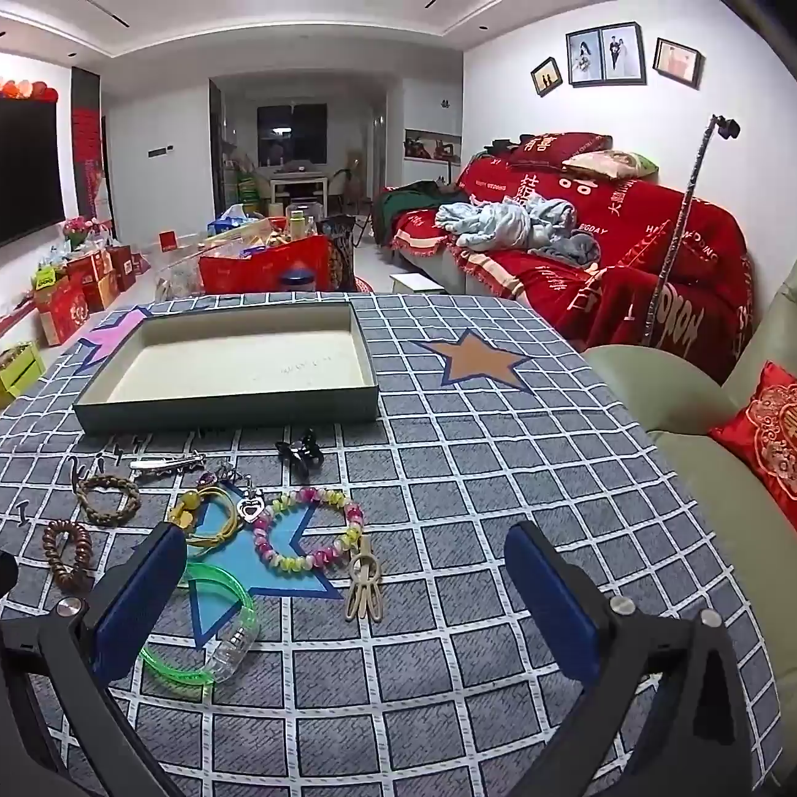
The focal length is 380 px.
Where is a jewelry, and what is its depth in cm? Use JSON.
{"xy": [321, 557], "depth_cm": 21.3}
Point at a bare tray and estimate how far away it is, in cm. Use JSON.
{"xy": [263, 363], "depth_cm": 40.7}
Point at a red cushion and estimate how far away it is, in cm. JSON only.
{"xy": [549, 151], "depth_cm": 146.3}
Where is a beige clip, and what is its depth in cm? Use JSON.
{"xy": [365, 568], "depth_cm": 21.3}
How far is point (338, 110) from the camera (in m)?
4.22
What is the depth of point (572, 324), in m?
0.86
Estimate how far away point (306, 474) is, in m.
0.28
